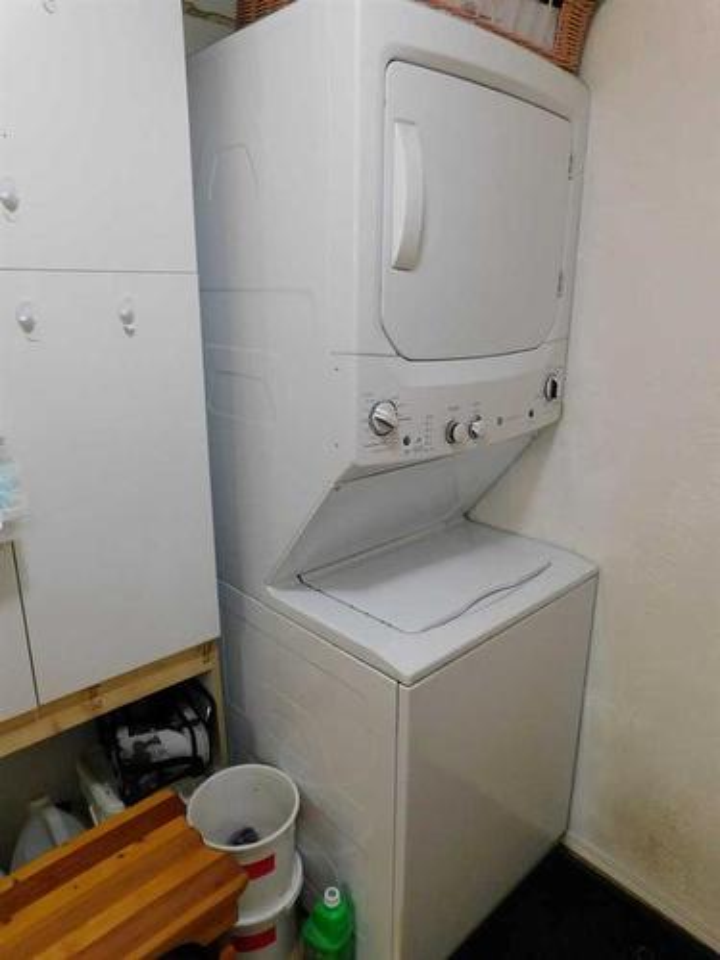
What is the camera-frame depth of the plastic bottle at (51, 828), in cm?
168.8
